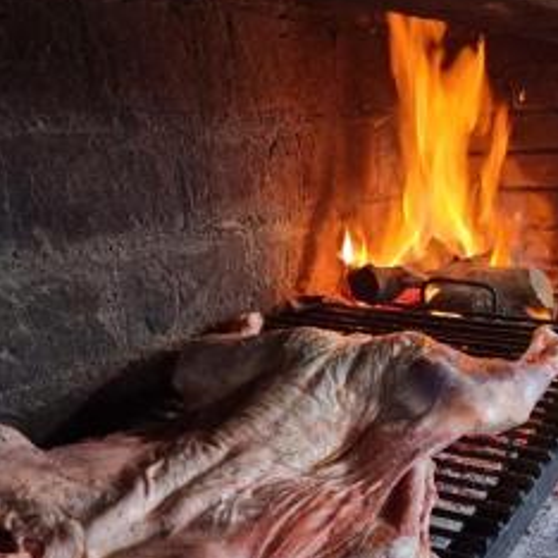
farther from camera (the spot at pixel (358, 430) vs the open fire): The open fire
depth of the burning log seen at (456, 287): 193 cm
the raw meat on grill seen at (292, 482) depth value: 137 cm
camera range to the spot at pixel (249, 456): 139 cm
